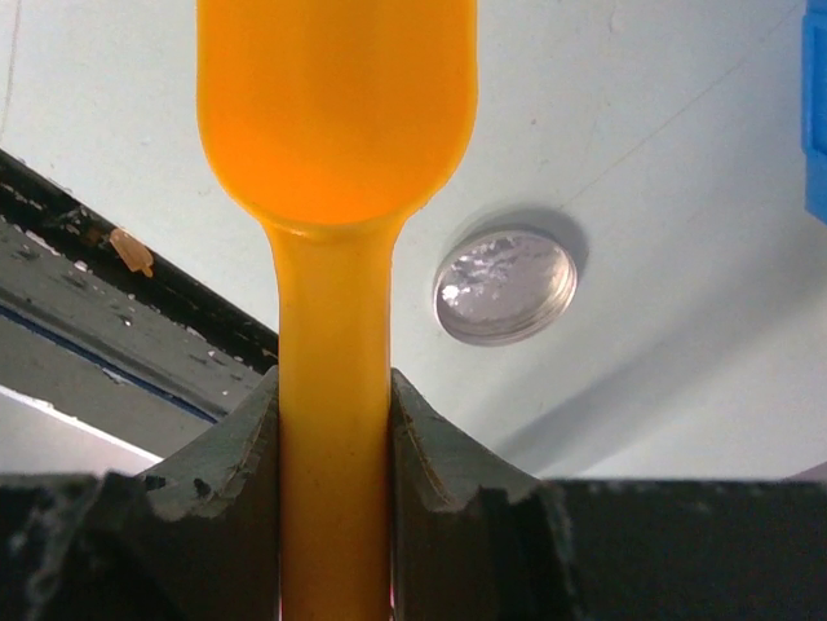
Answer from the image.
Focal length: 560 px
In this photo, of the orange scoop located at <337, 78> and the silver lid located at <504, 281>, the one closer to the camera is the orange scoop.
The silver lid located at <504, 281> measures 9 cm across.
